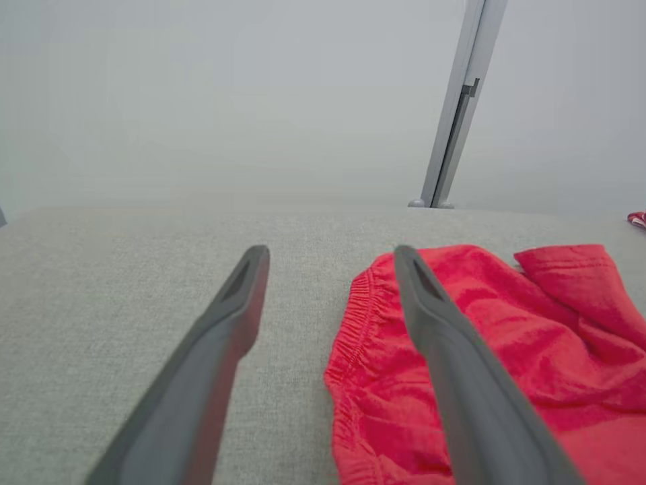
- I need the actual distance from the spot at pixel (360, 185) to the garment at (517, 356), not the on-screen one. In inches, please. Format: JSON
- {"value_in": 22.4}
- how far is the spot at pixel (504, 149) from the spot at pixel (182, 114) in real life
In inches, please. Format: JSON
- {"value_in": 26.4}
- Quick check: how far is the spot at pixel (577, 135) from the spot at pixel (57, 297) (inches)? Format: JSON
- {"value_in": 35.3}
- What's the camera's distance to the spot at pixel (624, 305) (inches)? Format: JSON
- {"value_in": 8.5}
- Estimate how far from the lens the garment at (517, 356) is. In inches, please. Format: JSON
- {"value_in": 8.1}
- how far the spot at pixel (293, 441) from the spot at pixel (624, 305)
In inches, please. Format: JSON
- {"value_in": 9.4}
